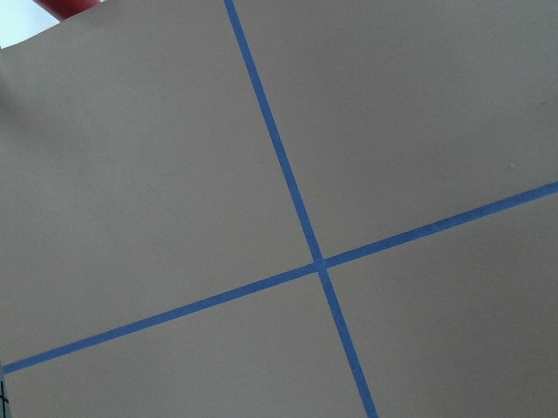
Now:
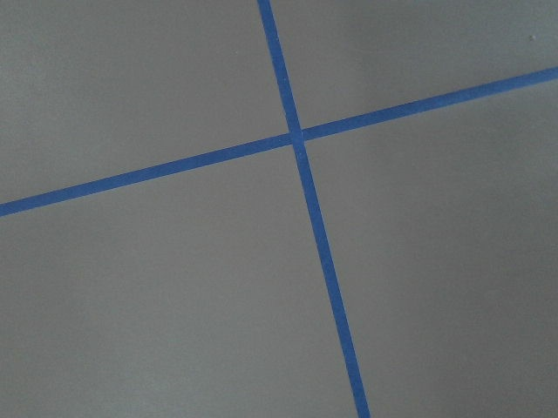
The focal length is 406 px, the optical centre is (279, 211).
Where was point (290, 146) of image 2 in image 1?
[316, 273]
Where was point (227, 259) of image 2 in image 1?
[273, 371]
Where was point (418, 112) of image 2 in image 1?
[419, 237]
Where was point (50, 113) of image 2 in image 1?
[135, 261]
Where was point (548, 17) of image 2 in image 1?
[523, 148]
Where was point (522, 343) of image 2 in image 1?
out of view
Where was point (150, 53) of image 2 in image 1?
[205, 210]
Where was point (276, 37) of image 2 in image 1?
[298, 189]
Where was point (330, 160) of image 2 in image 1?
[350, 282]
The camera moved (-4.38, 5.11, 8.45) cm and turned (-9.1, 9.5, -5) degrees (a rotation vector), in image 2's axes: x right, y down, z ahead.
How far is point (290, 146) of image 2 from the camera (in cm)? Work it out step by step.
Match in image 1: (316, 273)
Lens distortion: small
Corrected for the turn = (316, 273) rotated by (9.1, -9.5, 5) degrees = (246, 208)
Disparity in y = 208 − 146 = 62 px
Pixels from centre = 208 − 211 = -3 px
Depth = (focal length × move down − pixels from centre × move ahead) / disparity = (406 × 5.11 − (-3) × 8.45) / 62 = (2074.66 − (-25.35)) / 62 = 2100.01 / 62 = 33.9 cm
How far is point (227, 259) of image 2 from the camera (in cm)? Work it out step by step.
Match in image 1: (273, 371)
Lens distortion: small
Corrected for the turn = (273, 371) rotated by (9.1, -9.5, 5) degrees = (196, 299)
Disparity in y = 299 − 259 = 40 px
Pixels from centre = 299 − 211 = 88 px
Depth = (focal length × move down − pixels from centre × move ahead) / disparity = (406 × 5.11 − 88 × 8.45) / 40 = (2074.66 − 743.6) / 40 = 1331.06 / 40 = 33.3 cm
